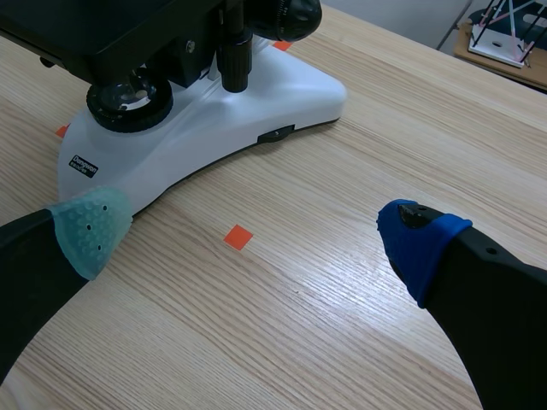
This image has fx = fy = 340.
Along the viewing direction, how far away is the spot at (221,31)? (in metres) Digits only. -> 0.233
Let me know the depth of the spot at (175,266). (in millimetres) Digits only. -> 281
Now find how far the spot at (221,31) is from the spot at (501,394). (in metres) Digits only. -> 0.245
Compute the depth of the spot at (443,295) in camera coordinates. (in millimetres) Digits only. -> 89
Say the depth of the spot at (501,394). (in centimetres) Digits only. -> 7.0
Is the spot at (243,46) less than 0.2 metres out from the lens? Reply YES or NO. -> NO
